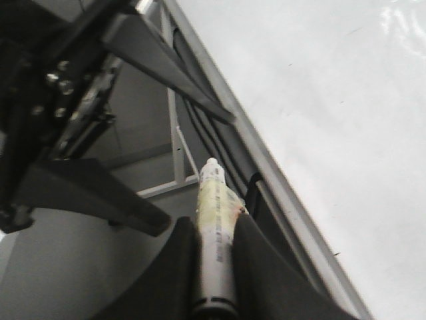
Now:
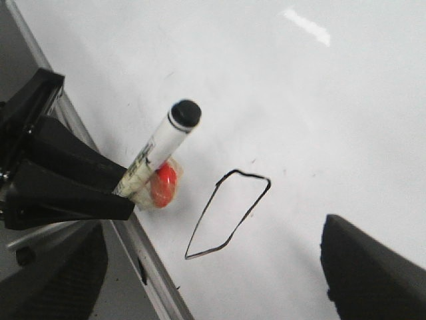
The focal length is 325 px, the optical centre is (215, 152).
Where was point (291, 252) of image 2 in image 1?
out of view
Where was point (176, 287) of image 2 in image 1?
[334, 254]
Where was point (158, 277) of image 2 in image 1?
[312, 241]
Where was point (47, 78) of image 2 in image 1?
moved
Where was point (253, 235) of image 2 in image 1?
out of view
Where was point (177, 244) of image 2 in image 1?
[341, 209]
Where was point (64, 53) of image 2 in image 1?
[212, 16]
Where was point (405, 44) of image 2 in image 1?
out of view
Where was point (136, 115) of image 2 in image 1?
[298, 74]
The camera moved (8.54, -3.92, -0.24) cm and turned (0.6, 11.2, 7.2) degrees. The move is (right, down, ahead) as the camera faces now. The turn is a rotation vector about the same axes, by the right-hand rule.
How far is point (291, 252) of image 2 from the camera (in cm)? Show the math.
Match in image 1: out of view, so can't triangulate
Depth by eye ≈ 20.9 cm
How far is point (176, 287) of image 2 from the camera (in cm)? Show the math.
Match in image 1: (334, 254)
Lens distortion: small
Without the rotation = (334, 254) rotated by (-0.6, -11.2, -7.2) degrees = (278, 241)
Shift in x = 278 - 176 = 102 px
Pixels from centre = 278 - 215 = 63 px
Depth = (focal length × move right - pixels from centre × move ahead) / shift = (325 × 8.54 - 63 × (-0.24)) / 102 = (2775.5 - (-15.12)) / 102 = 2790.62 / 102 = 27.4 cm
